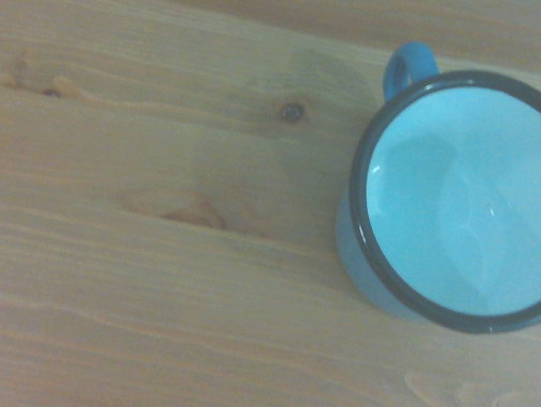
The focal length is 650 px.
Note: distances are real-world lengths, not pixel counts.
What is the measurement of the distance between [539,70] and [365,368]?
169mm

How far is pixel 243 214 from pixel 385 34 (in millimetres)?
114

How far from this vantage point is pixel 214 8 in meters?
0.32

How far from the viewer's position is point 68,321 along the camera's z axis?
11.30 inches

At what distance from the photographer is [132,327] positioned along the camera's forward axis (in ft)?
0.94

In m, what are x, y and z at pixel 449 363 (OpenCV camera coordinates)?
(0.079, 0.071, 0.289)

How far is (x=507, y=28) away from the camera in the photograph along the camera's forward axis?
323mm

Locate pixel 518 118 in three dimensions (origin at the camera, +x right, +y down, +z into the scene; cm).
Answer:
(9.2, -3.1, 23.9)

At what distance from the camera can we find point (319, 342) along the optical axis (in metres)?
0.29

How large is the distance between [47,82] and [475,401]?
0.24m

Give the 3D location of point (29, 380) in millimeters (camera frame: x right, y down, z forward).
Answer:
(-102, 75, 281)

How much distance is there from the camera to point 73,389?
0.923 ft

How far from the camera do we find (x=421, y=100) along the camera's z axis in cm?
23.3

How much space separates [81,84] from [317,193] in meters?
0.12

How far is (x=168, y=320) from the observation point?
0.29 meters

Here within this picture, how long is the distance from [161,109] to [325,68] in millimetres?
81

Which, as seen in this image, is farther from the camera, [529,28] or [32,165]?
[529,28]

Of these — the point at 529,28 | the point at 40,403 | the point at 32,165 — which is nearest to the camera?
the point at 40,403

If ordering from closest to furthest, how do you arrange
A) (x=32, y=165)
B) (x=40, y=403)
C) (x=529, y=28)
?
(x=40, y=403) → (x=32, y=165) → (x=529, y=28)

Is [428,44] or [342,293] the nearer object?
[342,293]

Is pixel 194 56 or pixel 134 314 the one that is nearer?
pixel 134 314

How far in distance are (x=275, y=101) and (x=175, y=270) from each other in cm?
9.3

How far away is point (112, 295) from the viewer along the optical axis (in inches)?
11.42
